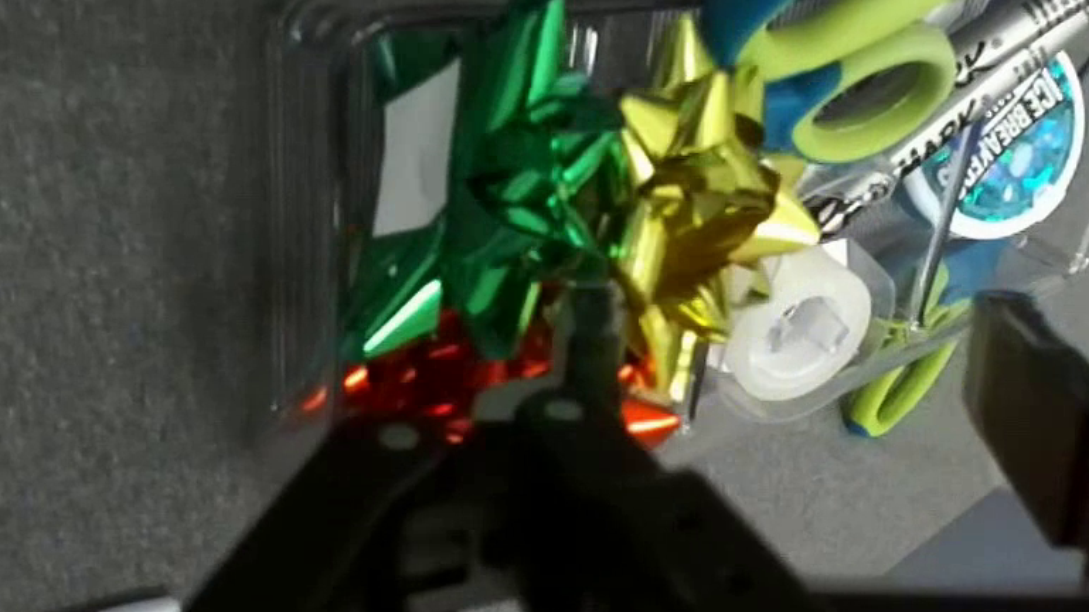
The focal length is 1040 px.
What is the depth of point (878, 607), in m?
0.093
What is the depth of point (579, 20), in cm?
24.8
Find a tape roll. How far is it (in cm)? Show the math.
Location: (795, 332)
Edge pixels: (752, 395), (843, 263)
Size in the image = sqrt((843 - 752)**2 + (395 - 263)**2) = 160 px
Real size ~ 4.4 cm
Distance = focal length * real size / size in the image = 1040 * 4.4 / 160 = 28.6 cm
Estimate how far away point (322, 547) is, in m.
0.097
